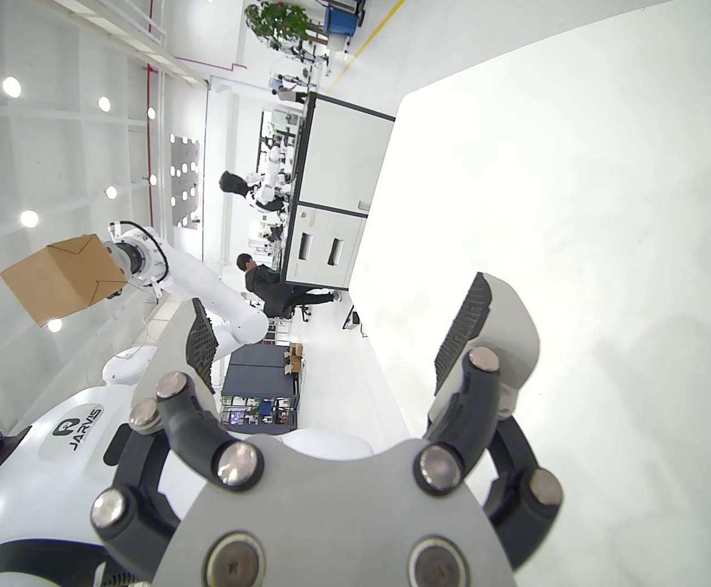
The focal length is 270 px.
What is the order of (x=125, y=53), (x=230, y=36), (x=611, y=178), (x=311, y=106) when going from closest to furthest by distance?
(x=611, y=178)
(x=311, y=106)
(x=125, y=53)
(x=230, y=36)

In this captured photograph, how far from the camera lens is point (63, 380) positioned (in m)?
4.362

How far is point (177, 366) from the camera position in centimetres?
8.3

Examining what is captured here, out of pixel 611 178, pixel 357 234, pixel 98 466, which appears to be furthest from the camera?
pixel 357 234

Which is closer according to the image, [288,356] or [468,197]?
[468,197]

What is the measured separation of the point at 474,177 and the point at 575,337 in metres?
0.265

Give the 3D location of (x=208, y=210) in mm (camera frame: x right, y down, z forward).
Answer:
(-3540, -1792, 6737)

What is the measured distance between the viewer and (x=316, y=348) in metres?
4.196

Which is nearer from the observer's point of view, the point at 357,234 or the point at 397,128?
the point at 397,128

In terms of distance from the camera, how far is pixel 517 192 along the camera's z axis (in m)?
0.315

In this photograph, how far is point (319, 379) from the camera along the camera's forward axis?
374.8 centimetres

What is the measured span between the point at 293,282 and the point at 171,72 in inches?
296.98

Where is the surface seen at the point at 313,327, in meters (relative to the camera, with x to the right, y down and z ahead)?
(-0.590, 0.817, 4.613)

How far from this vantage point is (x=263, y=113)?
244.58 inches

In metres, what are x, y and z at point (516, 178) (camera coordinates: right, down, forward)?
(0.211, -0.126, 0.317)

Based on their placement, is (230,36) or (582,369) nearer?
(582,369)

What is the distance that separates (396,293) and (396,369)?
162 millimetres

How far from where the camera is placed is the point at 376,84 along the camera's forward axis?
9.667 ft

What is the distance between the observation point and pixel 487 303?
85 millimetres

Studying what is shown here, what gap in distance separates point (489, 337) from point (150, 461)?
0.102m

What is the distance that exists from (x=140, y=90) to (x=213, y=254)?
3.976 m

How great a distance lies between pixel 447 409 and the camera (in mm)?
66

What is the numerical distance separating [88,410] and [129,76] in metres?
7.696
